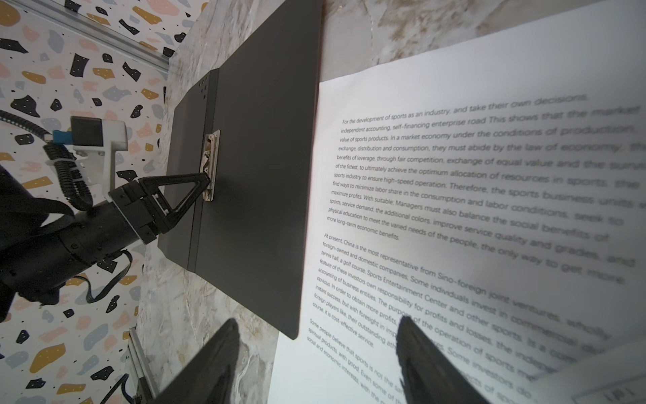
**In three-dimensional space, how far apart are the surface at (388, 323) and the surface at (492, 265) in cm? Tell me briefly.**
Roughly 6.3 centimetres.

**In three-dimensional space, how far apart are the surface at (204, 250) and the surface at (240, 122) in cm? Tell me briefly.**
Roughly 17.7 centimetres.

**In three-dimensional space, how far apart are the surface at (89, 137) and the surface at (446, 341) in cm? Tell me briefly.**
Roughly 37.1 centimetres.

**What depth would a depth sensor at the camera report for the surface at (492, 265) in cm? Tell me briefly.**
10.3 centimetres, roughly.

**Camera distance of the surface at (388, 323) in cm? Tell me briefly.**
The camera is 13.4 centimetres from the surface at (388, 323).

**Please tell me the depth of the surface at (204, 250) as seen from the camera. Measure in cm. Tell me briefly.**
About 32.6 centimetres.

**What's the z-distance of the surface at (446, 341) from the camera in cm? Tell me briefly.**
Roughly 11.2 centimetres.

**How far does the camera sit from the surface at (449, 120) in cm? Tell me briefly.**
Depth: 12.2 centimetres.

